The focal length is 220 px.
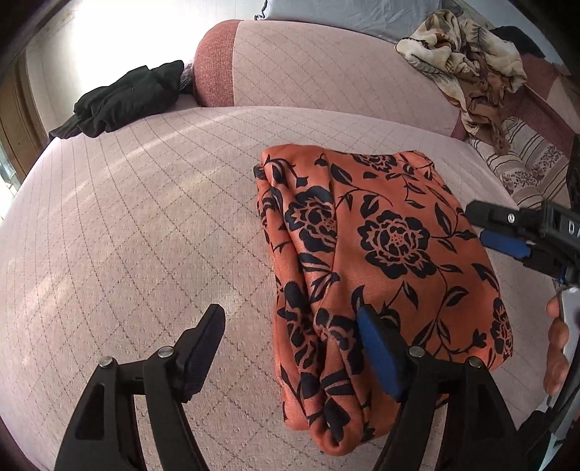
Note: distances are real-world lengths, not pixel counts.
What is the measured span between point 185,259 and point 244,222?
7.6 cm

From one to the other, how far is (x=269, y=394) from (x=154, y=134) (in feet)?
1.502

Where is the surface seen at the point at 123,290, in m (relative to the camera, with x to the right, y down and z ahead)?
(-0.181, 0.045, 0.186)

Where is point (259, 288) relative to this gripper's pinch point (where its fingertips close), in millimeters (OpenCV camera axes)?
(-29, 2, 73)

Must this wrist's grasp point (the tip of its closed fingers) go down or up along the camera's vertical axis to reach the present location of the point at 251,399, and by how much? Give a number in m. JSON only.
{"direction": "down", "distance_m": 0.088}

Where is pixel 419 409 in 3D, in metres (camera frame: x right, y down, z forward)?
(0.038, 0.048, 0.045)

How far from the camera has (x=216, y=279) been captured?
20.5 cm

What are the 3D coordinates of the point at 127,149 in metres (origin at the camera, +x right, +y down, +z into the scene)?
(-0.310, -0.188, 0.306)

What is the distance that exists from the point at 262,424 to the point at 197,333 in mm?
123

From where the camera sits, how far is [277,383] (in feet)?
0.518

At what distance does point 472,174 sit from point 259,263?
54.5 centimetres

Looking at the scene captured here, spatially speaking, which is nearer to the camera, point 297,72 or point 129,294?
point 129,294

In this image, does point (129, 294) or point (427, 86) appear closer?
point (129, 294)

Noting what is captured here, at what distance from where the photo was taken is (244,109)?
1.316 ft

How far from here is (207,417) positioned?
5.34 inches

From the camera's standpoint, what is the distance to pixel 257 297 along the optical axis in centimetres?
19.9

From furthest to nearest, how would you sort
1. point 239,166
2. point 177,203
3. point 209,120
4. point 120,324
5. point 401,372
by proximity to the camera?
point 209,120
point 239,166
point 177,203
point 120,324
point 401,372

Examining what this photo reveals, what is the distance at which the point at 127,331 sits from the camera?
164mm

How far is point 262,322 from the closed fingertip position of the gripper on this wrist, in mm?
68

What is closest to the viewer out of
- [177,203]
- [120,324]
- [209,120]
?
[120,324]

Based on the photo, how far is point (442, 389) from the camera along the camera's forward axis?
0.185 ft

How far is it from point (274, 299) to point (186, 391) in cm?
14.0

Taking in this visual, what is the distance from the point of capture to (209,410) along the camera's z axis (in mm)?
140

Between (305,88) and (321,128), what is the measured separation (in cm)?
13.9

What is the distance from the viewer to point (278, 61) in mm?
357

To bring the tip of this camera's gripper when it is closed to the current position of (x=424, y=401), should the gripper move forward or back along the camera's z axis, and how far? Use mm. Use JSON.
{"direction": "back", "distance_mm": 83}

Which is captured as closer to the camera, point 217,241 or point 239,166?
point 217,241
